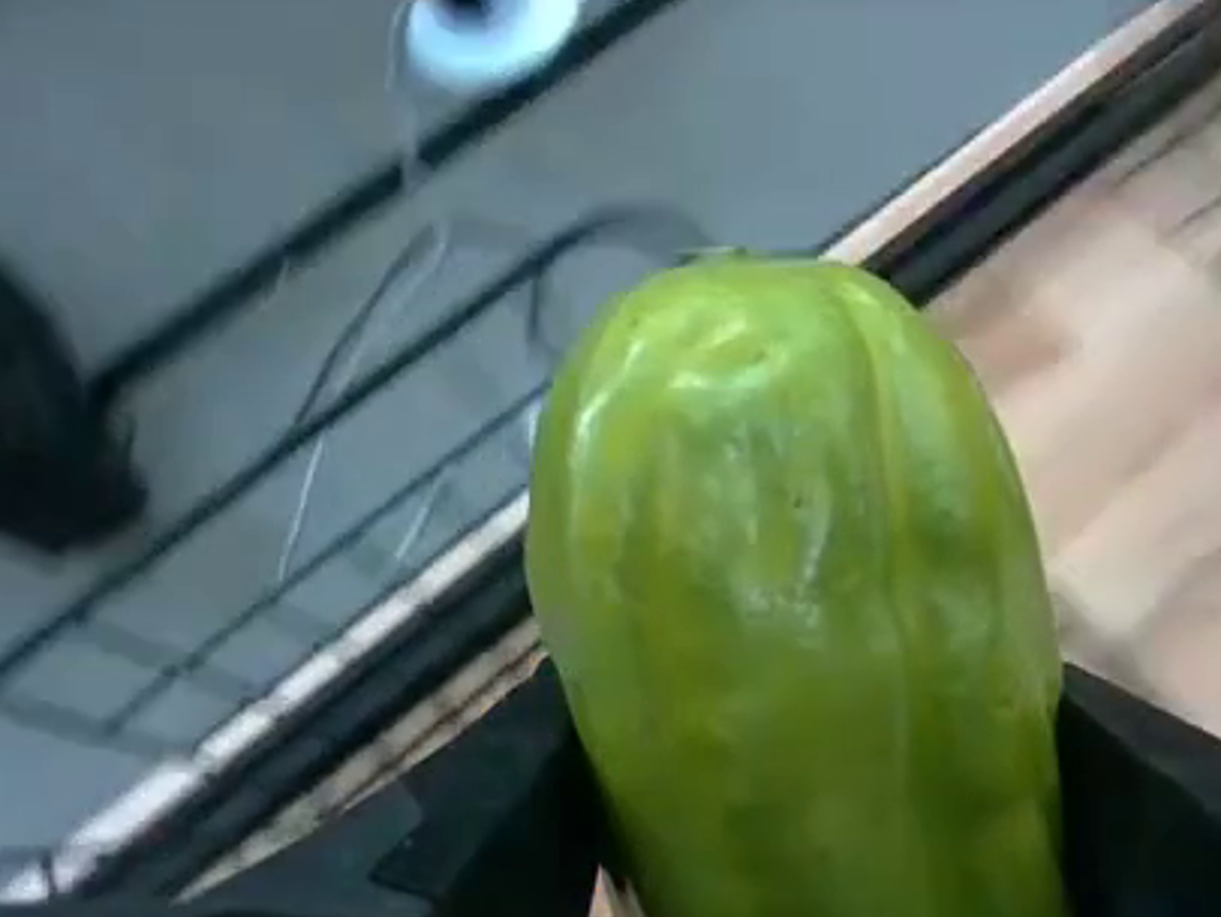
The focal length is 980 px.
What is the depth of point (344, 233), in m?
1.515
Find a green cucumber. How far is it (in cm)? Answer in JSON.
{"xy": [798, 641], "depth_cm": 8.0}
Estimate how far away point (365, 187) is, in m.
1.532
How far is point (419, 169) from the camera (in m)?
1.513
